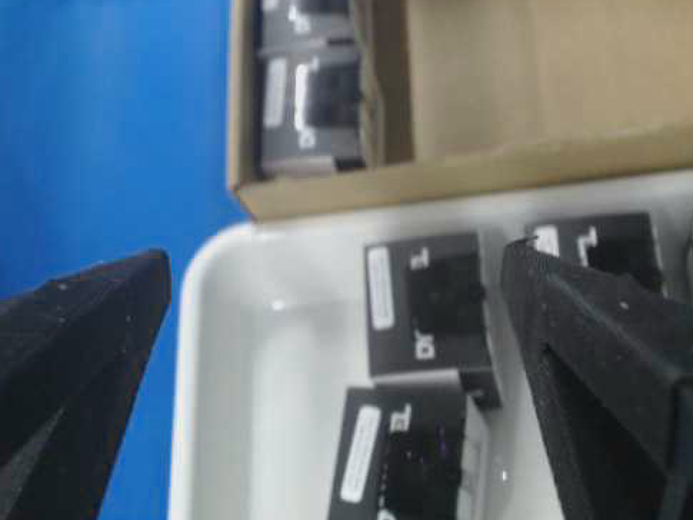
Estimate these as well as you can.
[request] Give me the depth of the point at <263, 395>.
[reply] I'd say 421 millimetres.
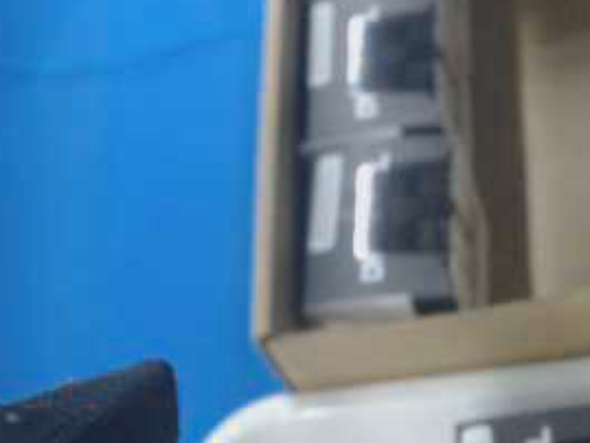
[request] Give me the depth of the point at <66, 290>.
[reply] I'd say 529 millimetres.
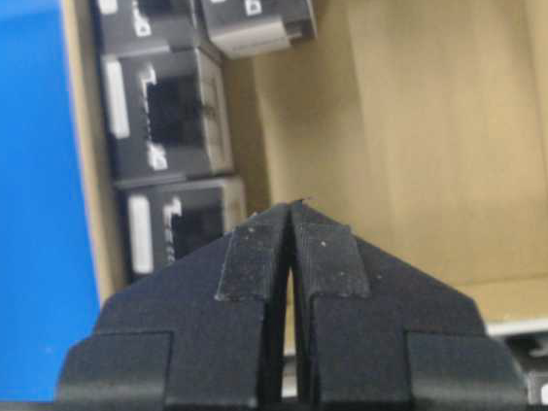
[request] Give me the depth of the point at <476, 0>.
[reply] I'd say 325 millimetres.
